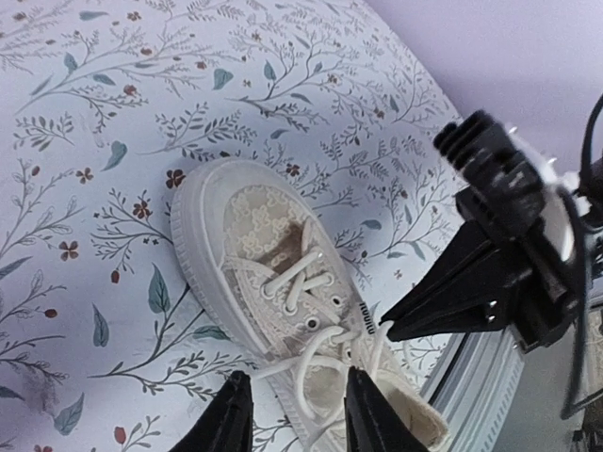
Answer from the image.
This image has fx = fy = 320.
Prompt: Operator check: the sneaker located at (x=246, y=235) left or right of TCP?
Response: left

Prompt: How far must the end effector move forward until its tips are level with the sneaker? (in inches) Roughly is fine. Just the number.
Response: 4

